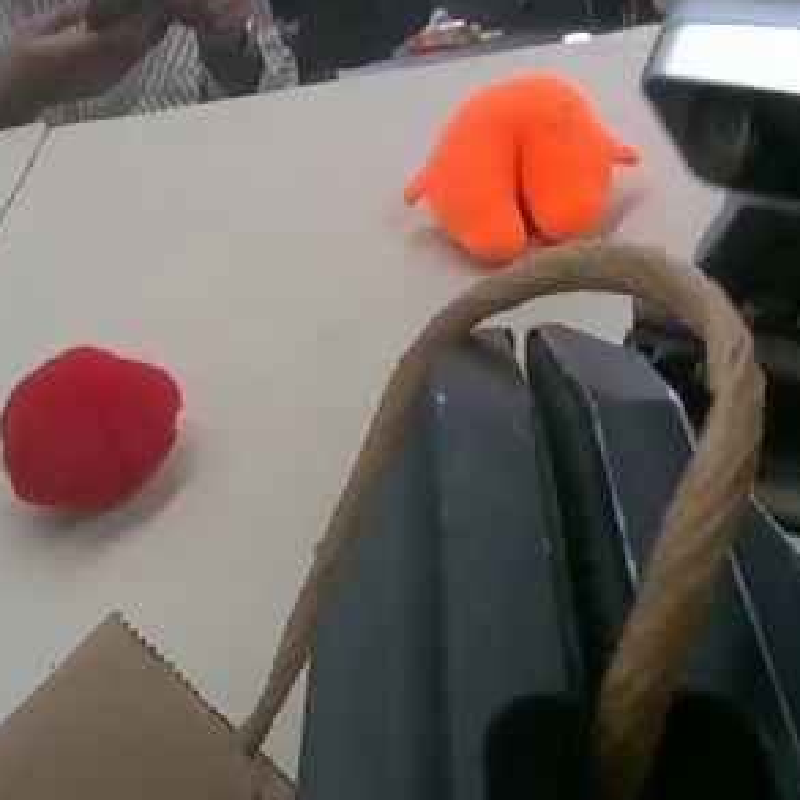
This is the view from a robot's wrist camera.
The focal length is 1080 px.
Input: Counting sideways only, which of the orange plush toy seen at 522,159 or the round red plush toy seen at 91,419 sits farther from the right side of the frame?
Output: The round red plush toy.
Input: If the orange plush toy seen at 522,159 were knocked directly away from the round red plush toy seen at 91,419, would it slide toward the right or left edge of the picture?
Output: Right.
